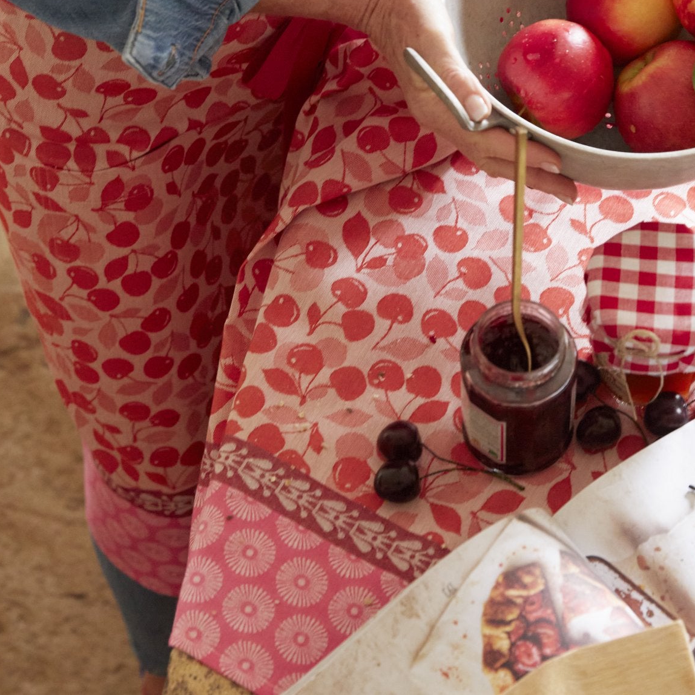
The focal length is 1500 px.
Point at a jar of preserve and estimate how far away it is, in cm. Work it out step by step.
Pixel: (655, 308)
Edge pixels: (635, 403), (672, 222)
Apparent span = √((672 − 635)² + (403 − 222)²) = 185 px
True span ≈ 10.8 cm
Distance from the camera = focal length × true span / apparent span = 1500 × 10.8 / 185 = 87.6 cm
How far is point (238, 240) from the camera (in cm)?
119.4
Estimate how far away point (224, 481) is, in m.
0.89
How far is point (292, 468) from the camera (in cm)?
88.8
